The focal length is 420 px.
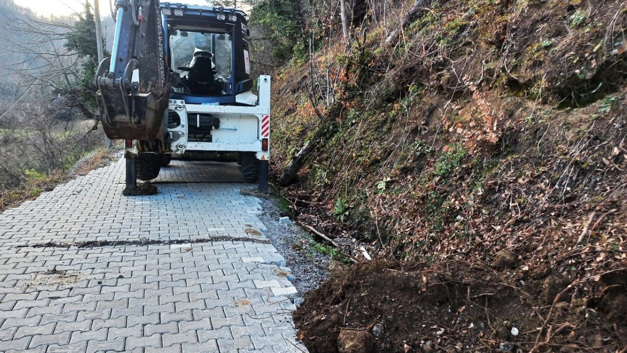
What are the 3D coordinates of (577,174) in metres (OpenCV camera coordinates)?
(2.43, -0.02, 3.86)

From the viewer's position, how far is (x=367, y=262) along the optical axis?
4.02m

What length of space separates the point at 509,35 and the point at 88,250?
19.4 feet

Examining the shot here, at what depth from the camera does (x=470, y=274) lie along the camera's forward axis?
11.6 ft

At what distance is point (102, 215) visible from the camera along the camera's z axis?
6418 mm

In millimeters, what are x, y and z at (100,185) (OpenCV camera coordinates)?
(-4474, 180, 8812)

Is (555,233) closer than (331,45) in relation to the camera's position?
Yes

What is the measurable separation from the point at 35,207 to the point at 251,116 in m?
3.88

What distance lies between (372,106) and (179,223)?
389 cm

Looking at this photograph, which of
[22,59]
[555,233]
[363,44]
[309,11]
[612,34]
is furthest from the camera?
[22,59]

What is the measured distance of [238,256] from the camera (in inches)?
191

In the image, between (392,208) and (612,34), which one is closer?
(612,34)

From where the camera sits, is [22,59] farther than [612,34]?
Yes

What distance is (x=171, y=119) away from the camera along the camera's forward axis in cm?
747

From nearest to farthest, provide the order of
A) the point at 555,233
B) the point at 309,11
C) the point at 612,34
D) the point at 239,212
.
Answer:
the point at 555,233, the point at 612,34, the point at 239,212, the point at 309,11

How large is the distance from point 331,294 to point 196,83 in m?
6.64

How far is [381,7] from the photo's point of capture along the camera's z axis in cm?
940

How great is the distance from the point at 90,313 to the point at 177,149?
14.2 ft

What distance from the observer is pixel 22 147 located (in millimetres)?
17594

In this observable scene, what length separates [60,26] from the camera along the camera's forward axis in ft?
61.7

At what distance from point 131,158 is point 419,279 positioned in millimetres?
6052

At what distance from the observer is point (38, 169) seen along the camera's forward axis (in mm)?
16875

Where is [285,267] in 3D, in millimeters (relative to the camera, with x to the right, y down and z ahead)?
(-306, 1004, 4641)
